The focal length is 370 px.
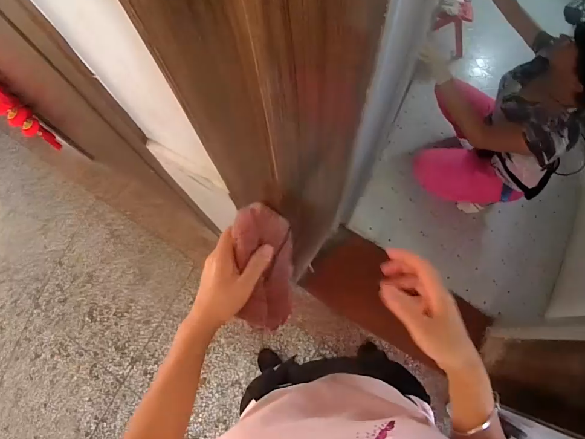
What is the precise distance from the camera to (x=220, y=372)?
54.87 inches

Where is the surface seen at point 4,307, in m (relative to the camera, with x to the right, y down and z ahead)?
(-1.479, 0.427, 1.467)

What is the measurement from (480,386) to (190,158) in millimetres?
495

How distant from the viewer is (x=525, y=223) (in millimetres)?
1532

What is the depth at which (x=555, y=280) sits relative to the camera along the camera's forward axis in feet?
4.678

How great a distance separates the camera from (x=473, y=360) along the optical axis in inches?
13.17

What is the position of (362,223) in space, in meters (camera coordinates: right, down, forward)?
(0.295, 0.012, 1.548)

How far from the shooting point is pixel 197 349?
39.8 cm

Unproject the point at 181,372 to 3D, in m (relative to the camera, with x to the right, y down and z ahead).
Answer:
(-0.123, 0.171, 0.381)

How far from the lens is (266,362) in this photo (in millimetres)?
1400

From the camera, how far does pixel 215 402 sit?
1359 millimetres

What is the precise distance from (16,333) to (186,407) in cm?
164.7

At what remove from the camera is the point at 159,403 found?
0.365m

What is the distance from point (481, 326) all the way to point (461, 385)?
1291 millimetres

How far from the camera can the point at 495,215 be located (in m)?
1.575

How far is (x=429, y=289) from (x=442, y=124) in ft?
5.127
